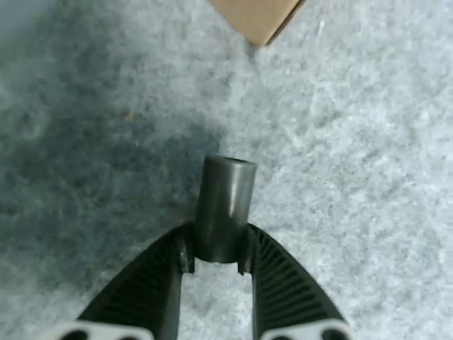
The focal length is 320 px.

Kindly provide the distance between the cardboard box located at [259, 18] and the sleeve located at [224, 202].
0.077 m.

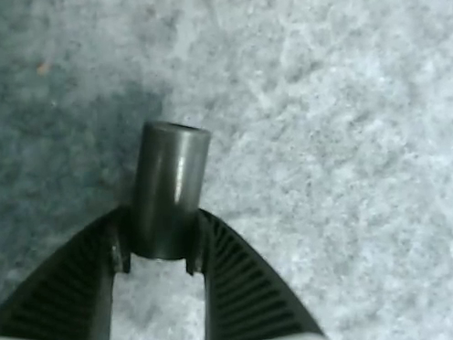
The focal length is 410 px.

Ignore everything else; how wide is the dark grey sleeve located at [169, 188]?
0.018 m.

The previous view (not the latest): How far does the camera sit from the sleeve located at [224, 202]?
0.111 m.

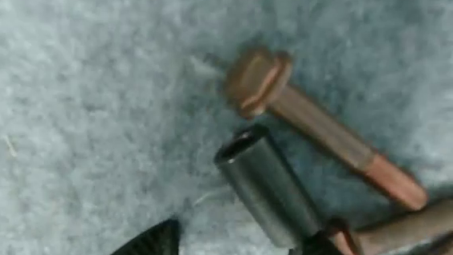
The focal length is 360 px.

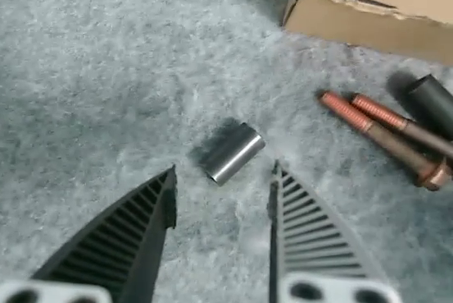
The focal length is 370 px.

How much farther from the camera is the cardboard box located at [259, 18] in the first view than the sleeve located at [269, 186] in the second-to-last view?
0.023 m.

